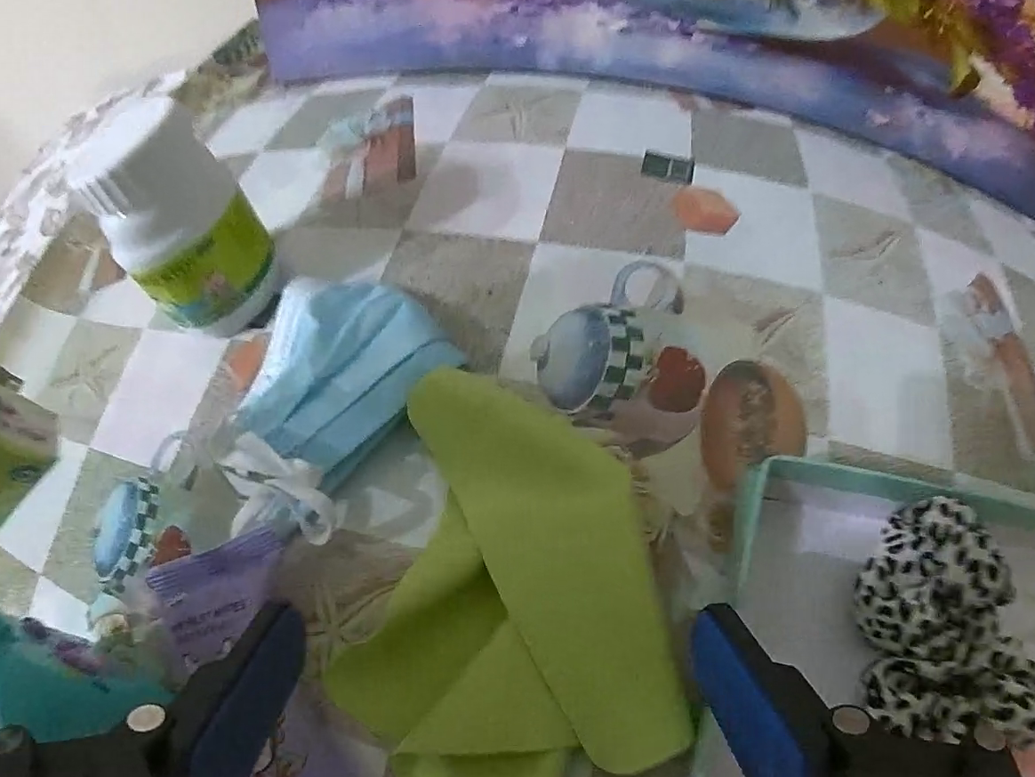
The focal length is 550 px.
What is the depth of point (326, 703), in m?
0.161
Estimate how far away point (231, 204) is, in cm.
18.1
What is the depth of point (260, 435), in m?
0.175
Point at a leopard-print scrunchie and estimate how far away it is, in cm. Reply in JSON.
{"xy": [929, 595], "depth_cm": 11.3}
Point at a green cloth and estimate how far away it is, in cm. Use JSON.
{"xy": [519, 643], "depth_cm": 14.8}
